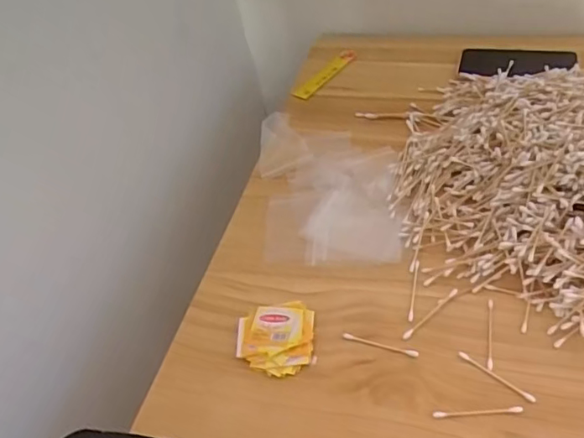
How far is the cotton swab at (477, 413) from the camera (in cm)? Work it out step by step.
Edges: (431, 415), (524, 409)
Real span ≈ 7.5 cm
Span in pixels = √((524 − 431)² + (415 − 409)²) = 93 px
Focal length ≈ 530 px
Distance = focal length × real span ÷ span in pixels = 530 × 7.5 ÷ 93 = 42.7 cm
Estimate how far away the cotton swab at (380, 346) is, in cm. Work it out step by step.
Edges: (342, 335), (419, 355)
Real span ≈ 7.2 cm
Span in pixels = √((419 − 342)² + (355 − 335)²) = 80 px
Distance = focal length × real span ÷ span in pixels = 530 × 7.2 ÷ 80 = 47.7 cm
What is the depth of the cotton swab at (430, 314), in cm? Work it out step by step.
Edges: (402, 339), (458, 289)
Real span ≈ 7.0 cm
Span in pixels = √((458 − 402)² + (339 − 289)²) = 75 px
Distance = focal length × real span ÷ span in pixels = 530 × 7.0 ÷ 75 = 49.5 cm
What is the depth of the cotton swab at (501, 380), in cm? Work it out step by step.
Edges: (458, 352), (536, 402)
Real span ≈ 7.9 cm
Span in pixels = √((536 − 458)² + (402 − 352)²) = 93 px
Distance = focal length × real span ÷ span in pixels = 530 × 7.9 ÷ 93 = 45.0 cm
